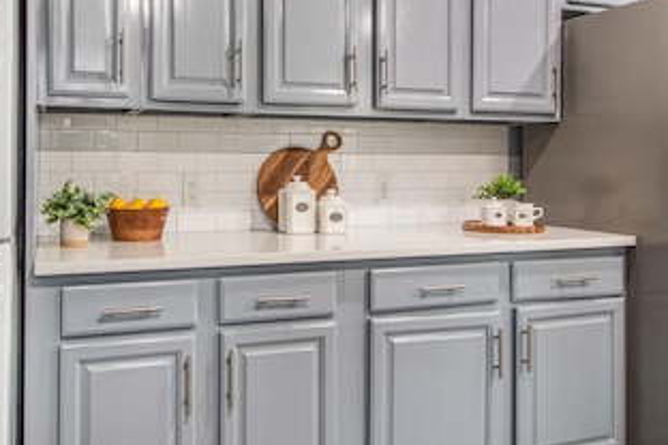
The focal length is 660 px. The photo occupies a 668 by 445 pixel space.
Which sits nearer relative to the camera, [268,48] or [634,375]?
[268,48]

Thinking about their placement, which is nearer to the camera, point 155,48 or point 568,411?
point 155,48

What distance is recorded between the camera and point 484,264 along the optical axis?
7.92 feet

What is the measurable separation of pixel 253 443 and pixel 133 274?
0.65 meters

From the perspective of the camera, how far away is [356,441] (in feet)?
7.42

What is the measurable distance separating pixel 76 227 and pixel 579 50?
2147 mm

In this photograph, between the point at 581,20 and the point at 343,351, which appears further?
the point at 581,20

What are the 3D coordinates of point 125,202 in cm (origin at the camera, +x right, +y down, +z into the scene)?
(-78, -8, 239)

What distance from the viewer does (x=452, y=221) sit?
3149 mm

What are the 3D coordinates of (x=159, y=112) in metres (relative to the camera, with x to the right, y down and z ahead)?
(-0.63, -0.40, 2.30)

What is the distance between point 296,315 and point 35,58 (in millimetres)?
1112

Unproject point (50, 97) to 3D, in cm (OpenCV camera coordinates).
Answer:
(-92, -40, 202)

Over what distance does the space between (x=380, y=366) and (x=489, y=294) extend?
0.49 m

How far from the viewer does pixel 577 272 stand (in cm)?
260

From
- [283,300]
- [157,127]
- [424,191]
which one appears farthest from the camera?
[424,191]

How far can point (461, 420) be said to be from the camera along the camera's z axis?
7.96 feet

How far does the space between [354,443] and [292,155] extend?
113cm

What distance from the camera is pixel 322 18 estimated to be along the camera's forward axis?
2399 millimetres

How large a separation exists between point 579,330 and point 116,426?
1.70 m

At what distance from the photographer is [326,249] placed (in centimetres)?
216

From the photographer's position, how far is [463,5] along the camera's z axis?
267cm

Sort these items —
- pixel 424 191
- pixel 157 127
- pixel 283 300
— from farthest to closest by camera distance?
pixel 424 191, pixel 157 127, pixel 283 300

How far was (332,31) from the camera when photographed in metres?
2.42
